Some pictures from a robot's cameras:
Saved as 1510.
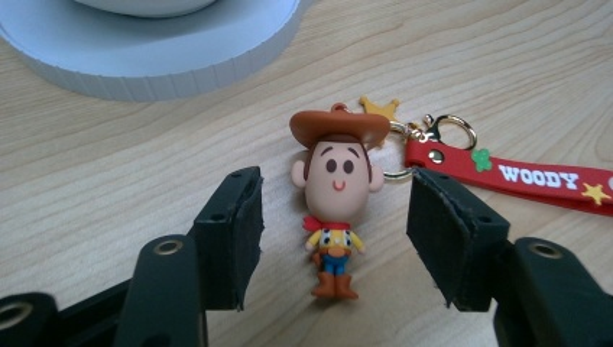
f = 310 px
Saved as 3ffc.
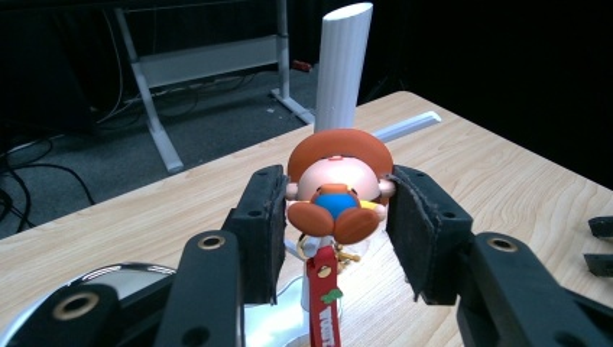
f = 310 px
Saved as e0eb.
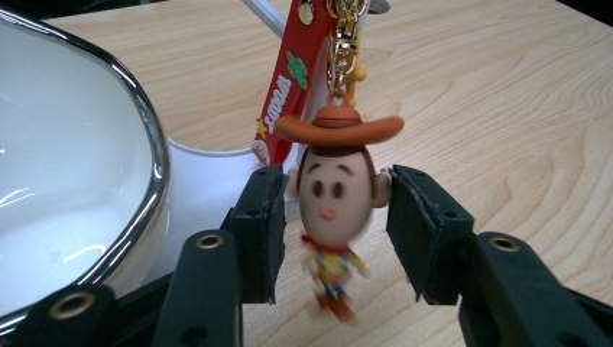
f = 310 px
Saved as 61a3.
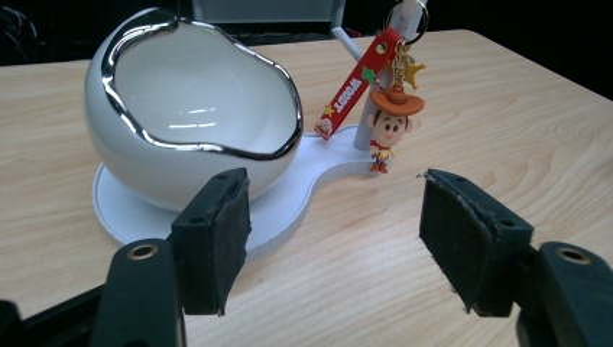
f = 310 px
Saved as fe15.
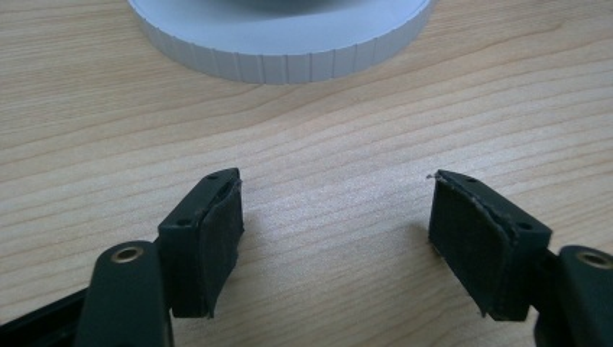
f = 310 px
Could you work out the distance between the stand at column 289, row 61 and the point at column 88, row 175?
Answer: Straight line: 8.9 centimetres.
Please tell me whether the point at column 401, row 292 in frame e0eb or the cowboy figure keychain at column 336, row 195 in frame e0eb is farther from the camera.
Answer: The point at column 401, row 292 in frame e0eb is the more distant one.
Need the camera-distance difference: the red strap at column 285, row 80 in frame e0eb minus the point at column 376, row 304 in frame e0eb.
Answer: That's about -3.8 centimetres.
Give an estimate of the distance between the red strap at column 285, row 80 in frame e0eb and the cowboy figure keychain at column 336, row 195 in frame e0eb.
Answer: About 5.5 centimetres, straight-line.
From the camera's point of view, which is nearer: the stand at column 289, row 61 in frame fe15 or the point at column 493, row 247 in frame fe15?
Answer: The closer one is the point at column 493, row 247 in frame fe15.
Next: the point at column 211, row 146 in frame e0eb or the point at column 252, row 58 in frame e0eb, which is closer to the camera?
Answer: The point at column 211, row 146 in frame e0eb is nearer.
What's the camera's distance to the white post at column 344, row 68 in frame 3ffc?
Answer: That's 13.4 centimetres.
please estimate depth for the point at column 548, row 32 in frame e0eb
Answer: Approximately 35.6 centimetres.
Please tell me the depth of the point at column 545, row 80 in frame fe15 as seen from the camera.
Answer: About 14.2 centimetres.
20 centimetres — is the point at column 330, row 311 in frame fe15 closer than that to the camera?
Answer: Yes.
